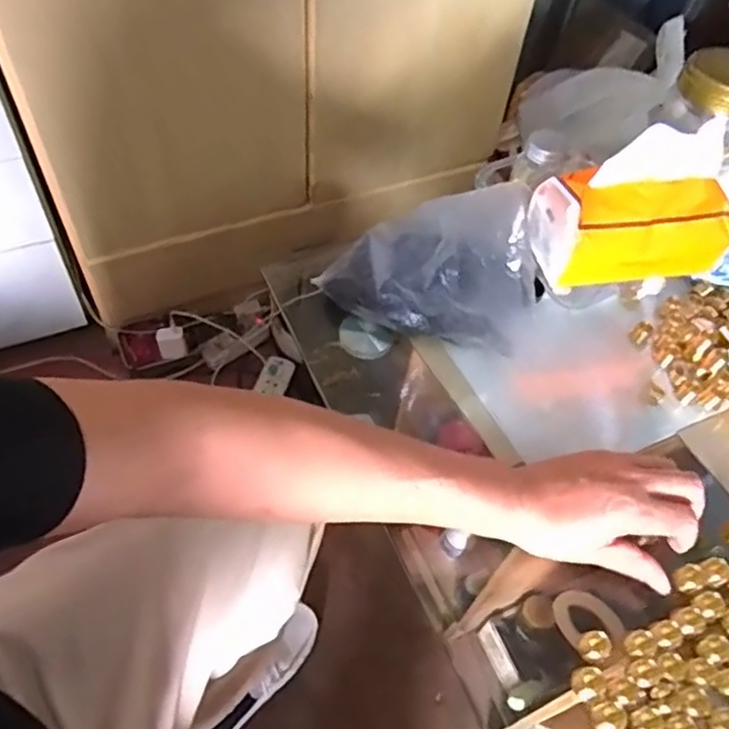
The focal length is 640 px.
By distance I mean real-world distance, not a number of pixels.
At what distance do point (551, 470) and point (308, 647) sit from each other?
55.6 centimetres

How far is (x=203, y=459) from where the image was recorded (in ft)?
1.202

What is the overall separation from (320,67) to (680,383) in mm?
714

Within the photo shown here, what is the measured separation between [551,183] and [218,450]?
398 mm

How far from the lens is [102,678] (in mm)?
472

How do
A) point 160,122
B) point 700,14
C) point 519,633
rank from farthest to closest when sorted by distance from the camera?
point 700,14 > point 160,122 > point 519,633

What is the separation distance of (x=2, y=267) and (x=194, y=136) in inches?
21.67

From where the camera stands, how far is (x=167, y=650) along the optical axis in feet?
1.587

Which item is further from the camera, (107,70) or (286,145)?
(286,145)

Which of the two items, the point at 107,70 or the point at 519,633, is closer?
the point at 519,633

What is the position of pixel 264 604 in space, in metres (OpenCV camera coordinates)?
(-0.084, 0.202, 0.527)

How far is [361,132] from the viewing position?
1.098 meters

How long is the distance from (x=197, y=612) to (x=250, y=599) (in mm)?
45

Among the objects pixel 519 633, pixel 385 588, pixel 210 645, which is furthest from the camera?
pixel 385 588

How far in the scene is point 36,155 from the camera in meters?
0.927

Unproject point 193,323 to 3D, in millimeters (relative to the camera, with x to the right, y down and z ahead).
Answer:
(-310, -75, 1149)

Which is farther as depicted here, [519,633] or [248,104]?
[248,104]

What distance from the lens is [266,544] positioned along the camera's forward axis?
1.670ft

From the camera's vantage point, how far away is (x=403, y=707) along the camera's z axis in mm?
860

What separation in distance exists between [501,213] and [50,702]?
0.504 meters

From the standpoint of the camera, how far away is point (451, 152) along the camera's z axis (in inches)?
46.98

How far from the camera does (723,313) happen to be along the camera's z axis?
0.661 m

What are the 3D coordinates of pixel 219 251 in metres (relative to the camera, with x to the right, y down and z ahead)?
(-0.251, -0.195, 1.102)
